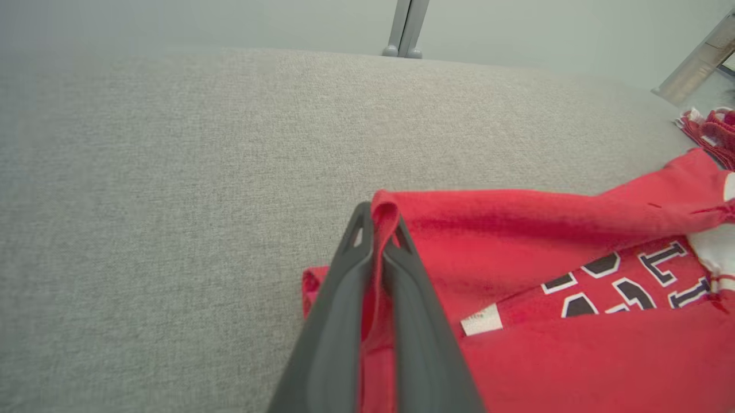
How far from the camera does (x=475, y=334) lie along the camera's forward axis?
146 millimetres

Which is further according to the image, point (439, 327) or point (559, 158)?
point (559, 158)

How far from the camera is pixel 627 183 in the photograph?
0.835 ft

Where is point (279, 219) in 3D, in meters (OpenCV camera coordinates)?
(-0.052, 0.013, 0.166)

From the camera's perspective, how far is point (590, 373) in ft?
0.46

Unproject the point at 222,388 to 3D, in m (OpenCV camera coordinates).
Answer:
(-0.062, 0.081, 0.115)

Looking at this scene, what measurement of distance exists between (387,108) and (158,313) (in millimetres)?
223

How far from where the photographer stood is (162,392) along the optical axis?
0.11 metres

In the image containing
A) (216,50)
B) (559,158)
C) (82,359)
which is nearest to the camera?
(82,359)

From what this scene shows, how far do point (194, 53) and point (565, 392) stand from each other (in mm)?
393

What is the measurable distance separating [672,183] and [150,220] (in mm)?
450

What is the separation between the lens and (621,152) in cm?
29.2

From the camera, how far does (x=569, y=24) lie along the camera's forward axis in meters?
0.73

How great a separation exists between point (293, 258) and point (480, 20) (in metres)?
0.78

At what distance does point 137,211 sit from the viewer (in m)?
0.15

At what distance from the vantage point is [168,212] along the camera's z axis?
0.16 m

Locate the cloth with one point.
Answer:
(517, 276)

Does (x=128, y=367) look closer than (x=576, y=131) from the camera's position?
Yes
